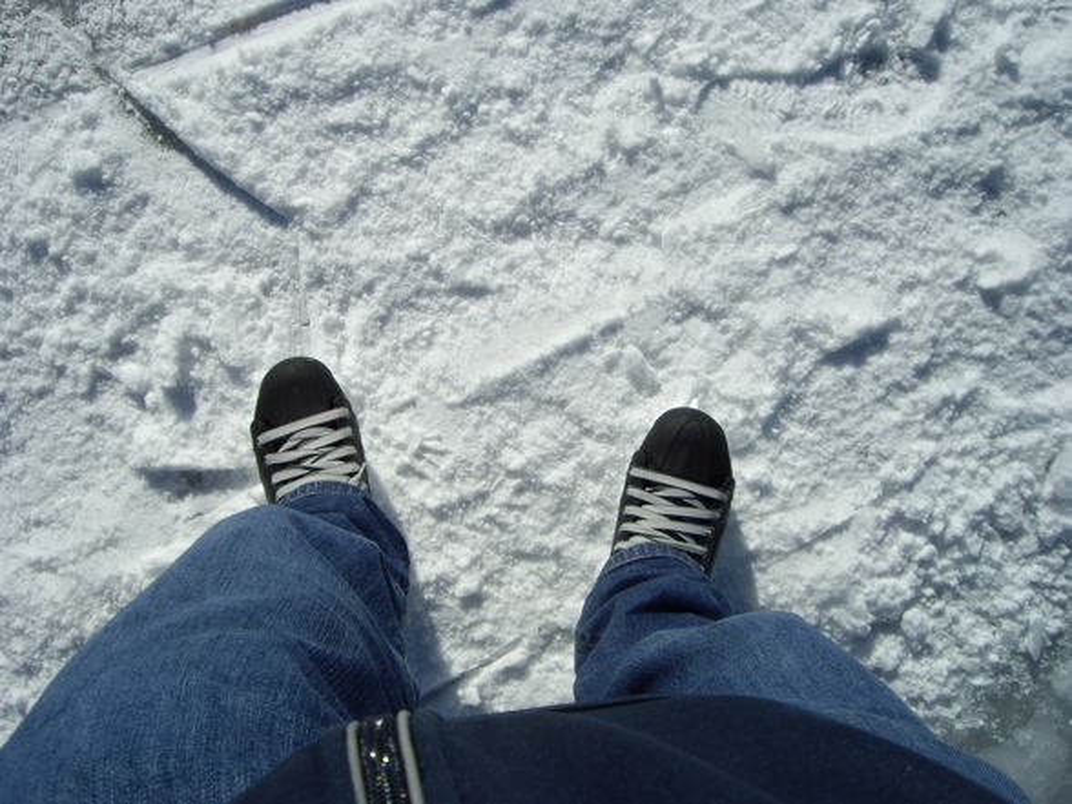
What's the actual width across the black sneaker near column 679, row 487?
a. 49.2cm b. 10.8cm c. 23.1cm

b.

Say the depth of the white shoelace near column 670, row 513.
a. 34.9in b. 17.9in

a.

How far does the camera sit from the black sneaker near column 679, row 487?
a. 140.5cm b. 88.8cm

b.

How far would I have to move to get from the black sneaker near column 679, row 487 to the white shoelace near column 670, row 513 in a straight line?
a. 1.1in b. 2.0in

a.

